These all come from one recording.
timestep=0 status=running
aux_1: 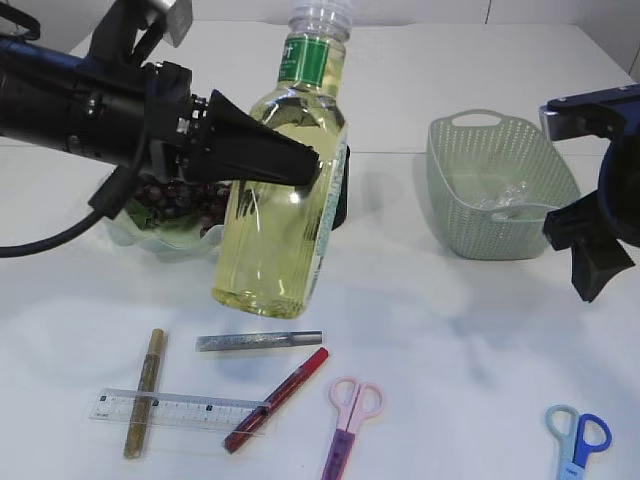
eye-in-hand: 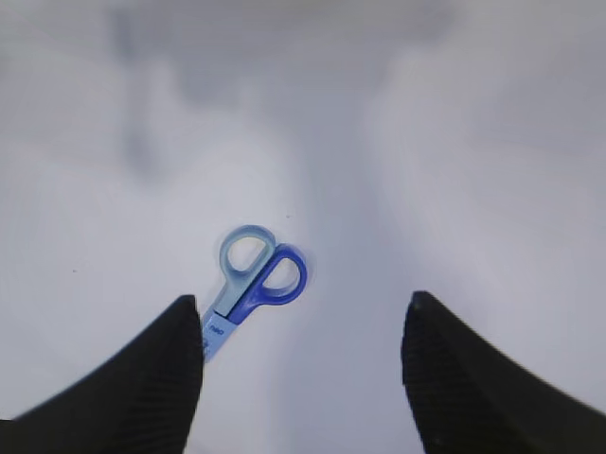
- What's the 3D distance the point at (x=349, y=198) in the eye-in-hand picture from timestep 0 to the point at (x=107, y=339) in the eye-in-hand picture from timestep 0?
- I'd say 16.4 cm.
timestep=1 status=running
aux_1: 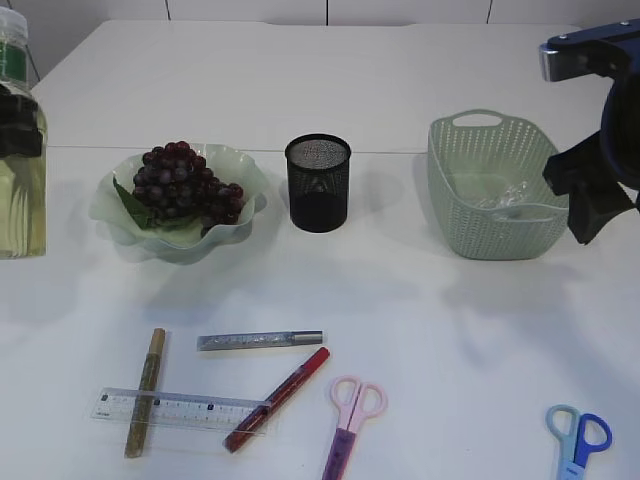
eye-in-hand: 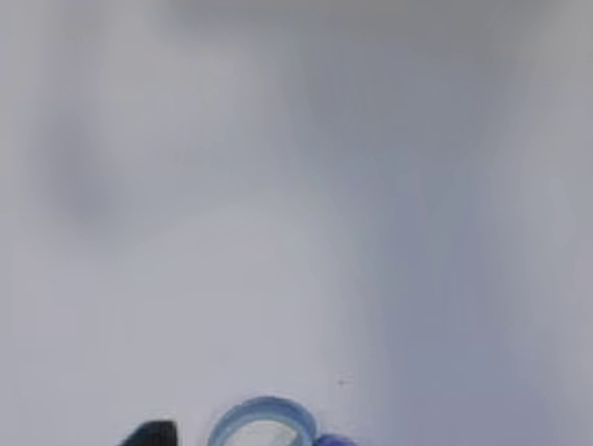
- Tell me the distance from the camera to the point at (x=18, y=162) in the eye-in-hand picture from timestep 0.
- 24.2 cm or so.
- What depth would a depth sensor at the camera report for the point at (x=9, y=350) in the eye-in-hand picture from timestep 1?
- Roughly 30.1 cm from the viewpoint.
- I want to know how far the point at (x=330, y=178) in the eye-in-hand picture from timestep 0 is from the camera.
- About 26.2 cm.
